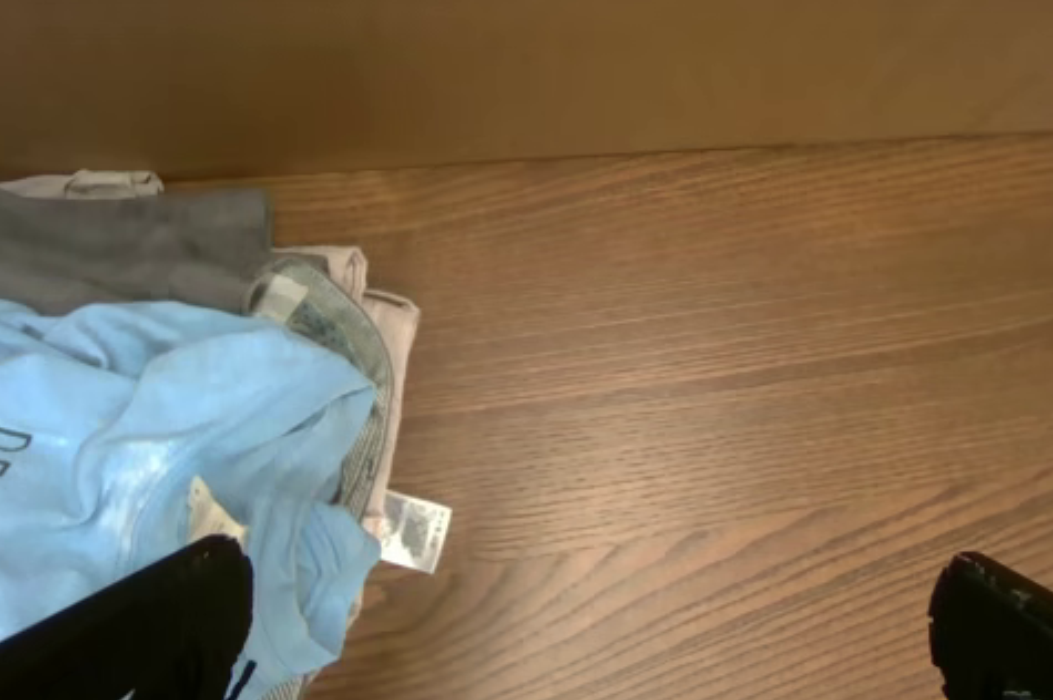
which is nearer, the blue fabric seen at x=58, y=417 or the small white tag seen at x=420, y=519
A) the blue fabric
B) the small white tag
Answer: A)
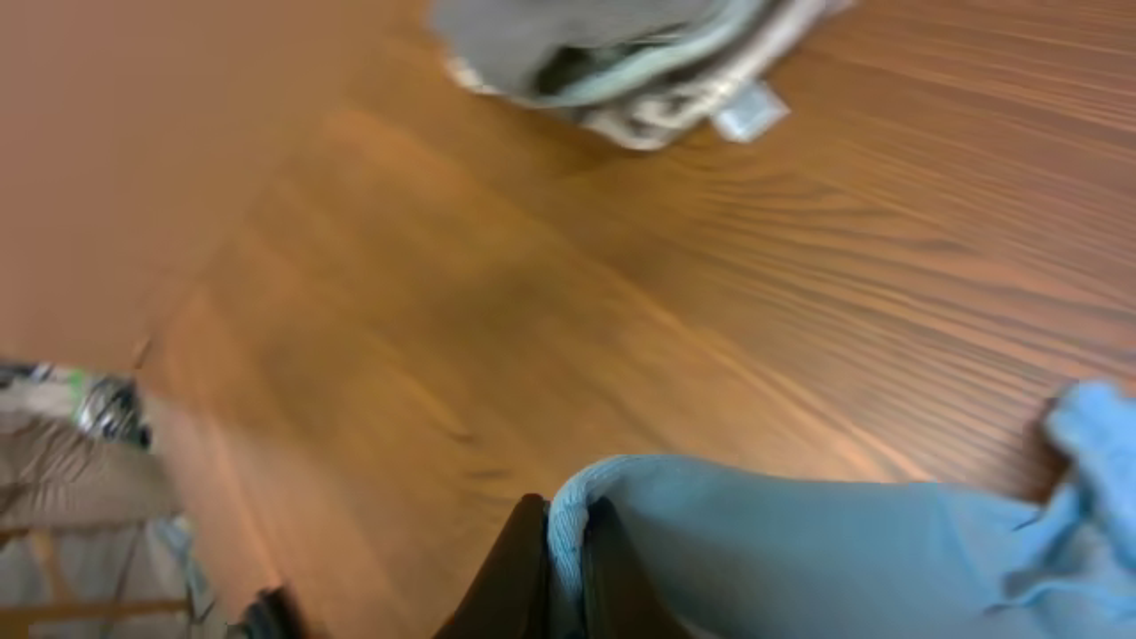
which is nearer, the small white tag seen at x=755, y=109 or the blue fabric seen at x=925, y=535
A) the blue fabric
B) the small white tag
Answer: A)
